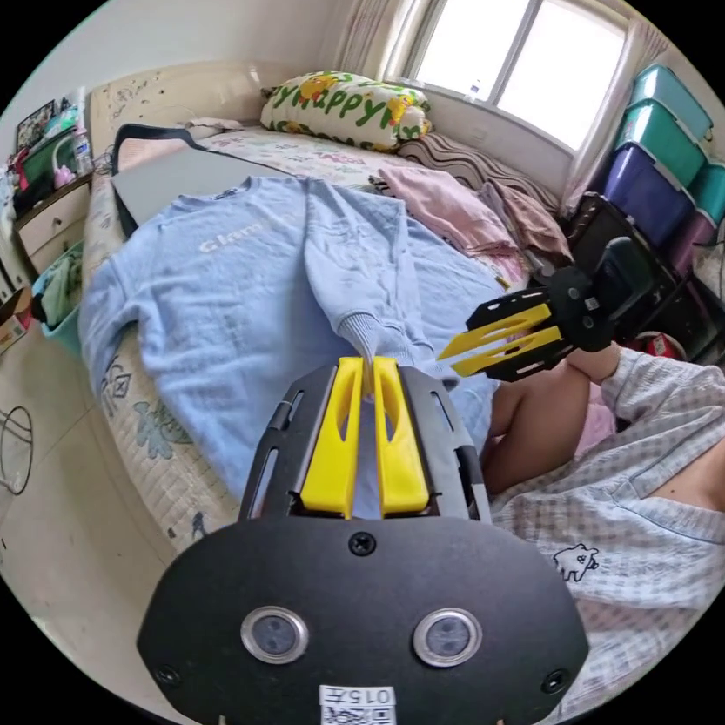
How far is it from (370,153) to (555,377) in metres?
1.393

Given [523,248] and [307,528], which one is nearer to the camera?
[307,528]

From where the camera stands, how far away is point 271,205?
0.432 metres

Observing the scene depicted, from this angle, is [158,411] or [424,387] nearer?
[424,387]

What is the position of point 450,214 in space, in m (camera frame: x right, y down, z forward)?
(0.232, -0.390, 0.552)

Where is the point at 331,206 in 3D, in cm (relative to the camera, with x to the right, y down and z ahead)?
(-6.8, -32.7, 45.2)

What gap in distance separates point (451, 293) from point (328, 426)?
37.2cm

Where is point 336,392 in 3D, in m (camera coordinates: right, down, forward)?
(-0.011, 0.012, 0.100)

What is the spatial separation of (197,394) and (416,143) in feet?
5.582

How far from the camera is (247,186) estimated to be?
469 mm

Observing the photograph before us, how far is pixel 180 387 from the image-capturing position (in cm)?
20.1

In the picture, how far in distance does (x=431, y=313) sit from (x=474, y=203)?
530 millimetres

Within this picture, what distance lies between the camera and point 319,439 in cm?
8.0

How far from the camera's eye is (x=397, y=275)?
0.361 meters

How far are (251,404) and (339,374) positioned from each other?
0.460 feet

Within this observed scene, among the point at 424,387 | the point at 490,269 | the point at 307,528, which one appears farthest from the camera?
the point at 490,269

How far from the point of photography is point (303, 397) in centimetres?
9.6

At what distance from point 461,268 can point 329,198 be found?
32.2 cm

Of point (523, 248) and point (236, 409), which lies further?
point (523, 248)

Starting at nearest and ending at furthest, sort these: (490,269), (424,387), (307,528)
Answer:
(307,528)
(424,387)
(490,269)

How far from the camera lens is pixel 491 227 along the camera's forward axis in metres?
0.590

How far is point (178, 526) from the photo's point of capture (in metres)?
0.159

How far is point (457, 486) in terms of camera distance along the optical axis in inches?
2.48
